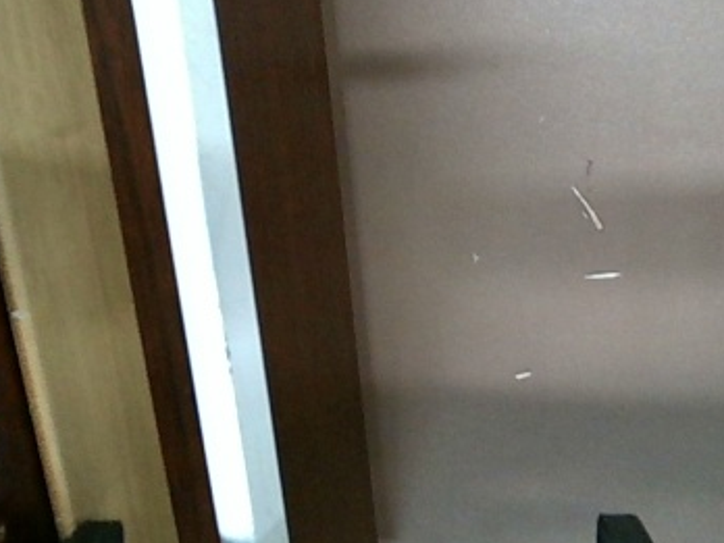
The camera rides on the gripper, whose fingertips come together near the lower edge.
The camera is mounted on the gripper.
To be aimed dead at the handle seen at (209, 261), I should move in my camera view up.
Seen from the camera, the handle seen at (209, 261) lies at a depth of 129 millimetres.
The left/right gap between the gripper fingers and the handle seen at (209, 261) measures 22 millimetres left.
